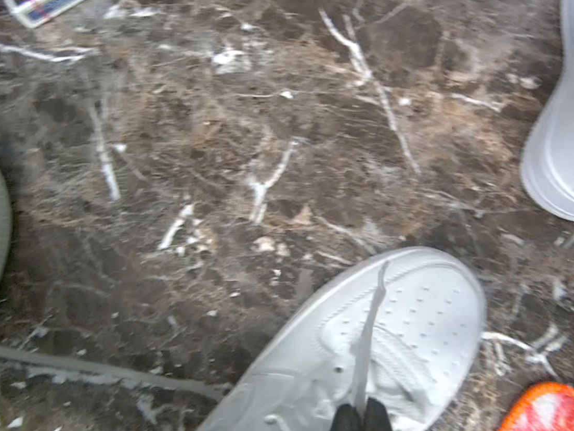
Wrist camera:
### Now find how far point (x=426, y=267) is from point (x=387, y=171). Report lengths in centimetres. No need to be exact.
Best guess: 10 centimetres.

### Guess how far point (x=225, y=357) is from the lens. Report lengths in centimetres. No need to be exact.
26 centimetres.

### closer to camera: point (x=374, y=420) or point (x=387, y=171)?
The closer one is point (x=374, y=420).

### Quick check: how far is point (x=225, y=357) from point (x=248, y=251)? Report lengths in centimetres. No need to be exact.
My estimate is 7 centimetres.

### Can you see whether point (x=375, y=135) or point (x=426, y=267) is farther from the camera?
Point (x=375, y=135) sits farther back.

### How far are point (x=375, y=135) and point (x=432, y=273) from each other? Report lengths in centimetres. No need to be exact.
Around 13 centimetres.

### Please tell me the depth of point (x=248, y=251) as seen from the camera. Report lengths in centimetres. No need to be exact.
Estimated at 28 centimetres.

